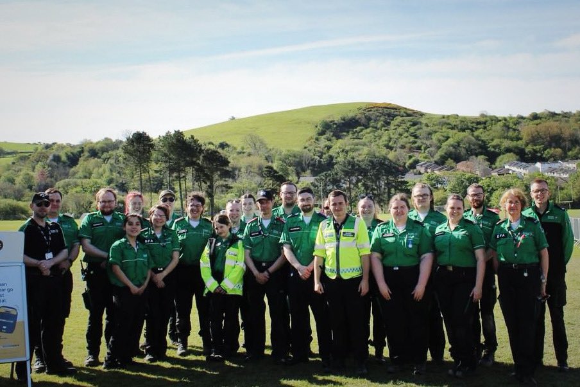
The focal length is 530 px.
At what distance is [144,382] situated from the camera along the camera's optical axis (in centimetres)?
608

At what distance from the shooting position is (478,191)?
6.61 metres

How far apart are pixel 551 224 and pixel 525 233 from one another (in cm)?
75

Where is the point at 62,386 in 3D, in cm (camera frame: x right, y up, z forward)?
(-253, -214, 591)

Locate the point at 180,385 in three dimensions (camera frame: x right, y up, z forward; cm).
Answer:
(-122, -214, 596)

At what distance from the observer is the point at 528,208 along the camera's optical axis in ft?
21.0

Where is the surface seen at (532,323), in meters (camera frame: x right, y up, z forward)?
(2.65, -1.42, 5.80)

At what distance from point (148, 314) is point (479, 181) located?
75.6 metres

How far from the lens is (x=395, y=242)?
20.1 feet

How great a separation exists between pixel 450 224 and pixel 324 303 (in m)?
1.81

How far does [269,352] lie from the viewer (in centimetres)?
738

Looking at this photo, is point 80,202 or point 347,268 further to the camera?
point 80,202

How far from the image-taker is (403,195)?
21.3 feet

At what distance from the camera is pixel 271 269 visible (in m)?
6.89

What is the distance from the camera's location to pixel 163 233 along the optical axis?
23.2 ft

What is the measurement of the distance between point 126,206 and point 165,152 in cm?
4745

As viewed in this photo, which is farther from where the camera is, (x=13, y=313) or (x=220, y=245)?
(x=220, y=245)

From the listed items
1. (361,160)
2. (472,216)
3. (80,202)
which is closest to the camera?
(472,216)

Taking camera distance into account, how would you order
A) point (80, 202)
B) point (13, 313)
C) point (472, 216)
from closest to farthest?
point (13, 313) → point (472, 216) → point (80, 202)

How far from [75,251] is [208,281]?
1777mm

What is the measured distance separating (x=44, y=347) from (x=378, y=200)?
69.3 m

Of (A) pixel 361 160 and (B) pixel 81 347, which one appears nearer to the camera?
(B) pixel 81 347

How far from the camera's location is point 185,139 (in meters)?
54.1
